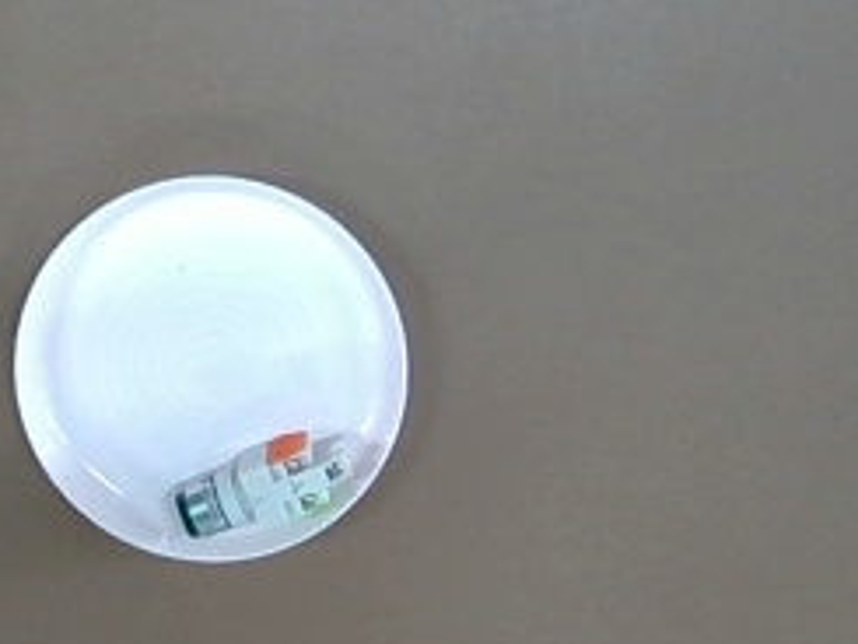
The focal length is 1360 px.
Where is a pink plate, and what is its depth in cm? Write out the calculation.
Location: (208, 327)
Opposite edges: (15, 369), (407, 369)
Apparent size = 407 − 15 = 392 px
Physical size ≈ 18.5 cm
Distance from the camera = focal length × physical size / apparent size = 1360 × 18.5 / 392 = 64.2 cm
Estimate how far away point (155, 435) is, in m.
0.650
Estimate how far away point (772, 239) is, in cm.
63.8
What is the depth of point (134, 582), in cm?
66.7
